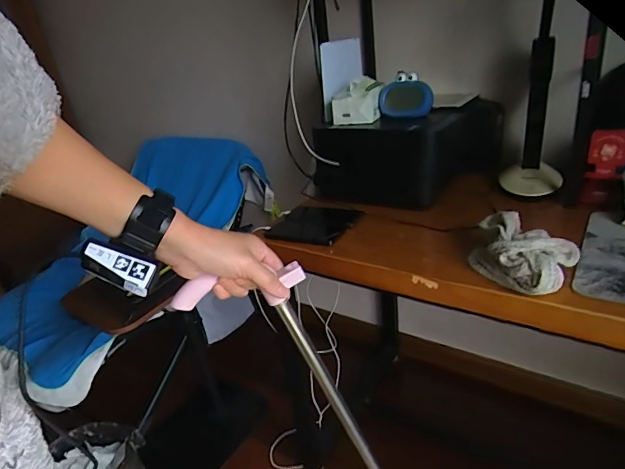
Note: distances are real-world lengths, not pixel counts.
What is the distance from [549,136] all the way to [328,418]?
98.5cm

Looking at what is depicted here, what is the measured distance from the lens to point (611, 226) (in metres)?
0.722

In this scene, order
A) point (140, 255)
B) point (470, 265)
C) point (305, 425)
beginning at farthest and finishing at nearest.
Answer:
point (305, 425), point (470, 265), point (140, 255)

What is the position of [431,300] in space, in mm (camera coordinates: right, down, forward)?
(194, 108, 682)

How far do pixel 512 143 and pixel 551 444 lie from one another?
83.8 centimetres

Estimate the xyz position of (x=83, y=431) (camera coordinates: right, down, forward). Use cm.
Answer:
(-59.2, 50.7, 108.4)

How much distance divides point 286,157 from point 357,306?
2.135 ft

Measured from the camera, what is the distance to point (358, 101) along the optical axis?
88.3cm

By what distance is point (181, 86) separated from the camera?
181.4 centimetres

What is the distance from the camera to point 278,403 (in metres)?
1.336

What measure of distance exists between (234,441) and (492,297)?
1024 mm

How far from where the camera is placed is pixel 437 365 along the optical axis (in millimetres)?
1451

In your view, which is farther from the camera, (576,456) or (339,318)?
(339,318)

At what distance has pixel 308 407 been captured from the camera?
1.293 m

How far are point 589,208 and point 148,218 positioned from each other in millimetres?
805

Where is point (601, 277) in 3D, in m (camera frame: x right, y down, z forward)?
(0.417, 0.062, 0.607)

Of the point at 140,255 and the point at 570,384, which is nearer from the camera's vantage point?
the point at 140,255

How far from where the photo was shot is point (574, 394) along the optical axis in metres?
1.211

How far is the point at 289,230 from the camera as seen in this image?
0.879m

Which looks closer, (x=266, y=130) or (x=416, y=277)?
(x=416, y=277)

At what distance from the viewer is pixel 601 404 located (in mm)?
1169

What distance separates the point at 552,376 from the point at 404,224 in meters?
0.790

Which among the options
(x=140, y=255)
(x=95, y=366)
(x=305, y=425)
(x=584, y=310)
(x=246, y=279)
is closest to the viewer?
(x=140, y=255)
